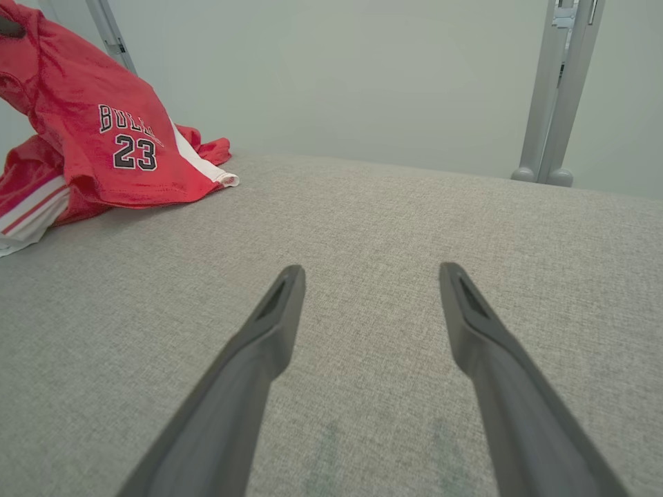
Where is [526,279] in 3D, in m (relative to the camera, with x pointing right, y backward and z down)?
(0.121, -0.201, 0.020)

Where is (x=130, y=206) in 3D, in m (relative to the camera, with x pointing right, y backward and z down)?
(-0.195, -0.343, -0.041)

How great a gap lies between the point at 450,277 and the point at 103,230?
34.9 centimetres

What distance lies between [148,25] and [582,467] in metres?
1.047

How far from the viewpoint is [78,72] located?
318mm

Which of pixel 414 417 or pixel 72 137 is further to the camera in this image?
pixel 72 137

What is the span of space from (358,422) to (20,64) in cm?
38.7

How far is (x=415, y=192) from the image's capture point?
317 millimetres

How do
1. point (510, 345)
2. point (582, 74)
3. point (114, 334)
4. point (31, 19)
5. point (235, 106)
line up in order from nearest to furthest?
point (510, 345), point (114, 334), point (31, 19), point (582, 74), point (235, 106)

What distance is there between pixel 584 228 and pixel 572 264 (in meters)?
0.051

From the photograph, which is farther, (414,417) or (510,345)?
(414,417)

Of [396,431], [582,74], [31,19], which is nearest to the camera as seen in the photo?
[396,431]

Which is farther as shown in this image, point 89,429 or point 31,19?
point 31,19

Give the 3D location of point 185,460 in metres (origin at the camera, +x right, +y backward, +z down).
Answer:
(-0.025, -0.058, 0.036)

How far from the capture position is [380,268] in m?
0.230

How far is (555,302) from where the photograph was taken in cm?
18.4

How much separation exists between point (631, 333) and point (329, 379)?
0.520ft

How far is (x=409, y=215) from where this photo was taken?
0.922 ft

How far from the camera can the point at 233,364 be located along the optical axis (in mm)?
76

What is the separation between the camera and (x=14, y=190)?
0.342 m

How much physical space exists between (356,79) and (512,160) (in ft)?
1.061

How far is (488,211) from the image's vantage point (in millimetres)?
274

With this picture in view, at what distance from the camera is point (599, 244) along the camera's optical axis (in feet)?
0.723
